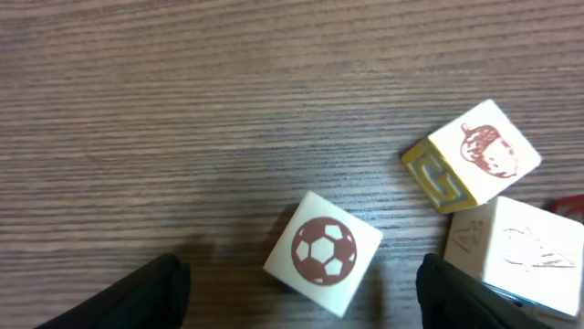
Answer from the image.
gap fingertips the white cube at [516, 251]:
0.075 m.
